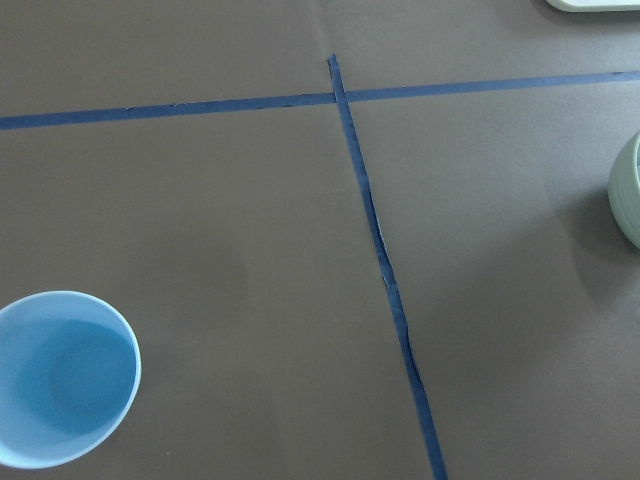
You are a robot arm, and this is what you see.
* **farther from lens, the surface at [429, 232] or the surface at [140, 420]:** surface at [429, 232]
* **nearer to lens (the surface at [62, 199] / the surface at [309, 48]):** surface at [62, 199]
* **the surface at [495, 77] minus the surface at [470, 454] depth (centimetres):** 10
